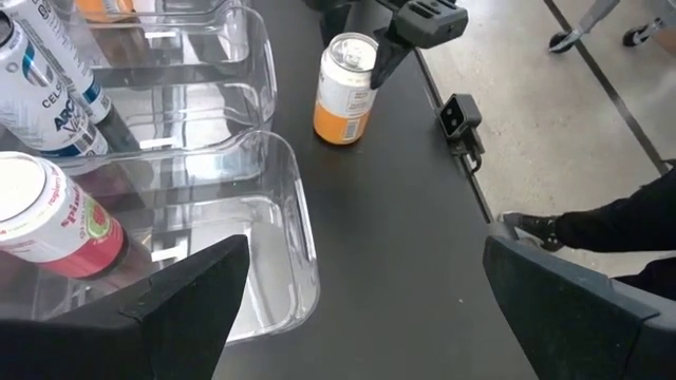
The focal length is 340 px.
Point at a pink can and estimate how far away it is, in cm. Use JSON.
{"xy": [48, 221], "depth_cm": 23.0}
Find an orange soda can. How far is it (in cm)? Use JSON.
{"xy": [343, 90], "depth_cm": 34.5}
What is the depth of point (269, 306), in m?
0.33
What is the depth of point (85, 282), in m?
0.31
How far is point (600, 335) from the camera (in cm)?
6.7
